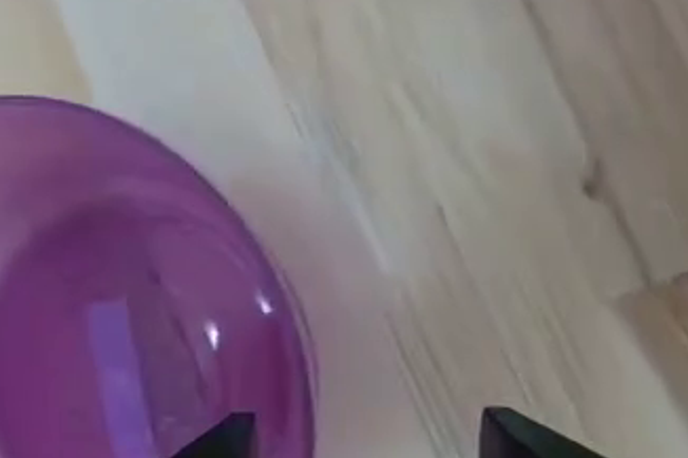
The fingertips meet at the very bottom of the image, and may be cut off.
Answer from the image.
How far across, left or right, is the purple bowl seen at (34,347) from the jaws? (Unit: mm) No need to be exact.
Left by 78mm.

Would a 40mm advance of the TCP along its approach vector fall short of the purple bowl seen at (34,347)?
Yes.

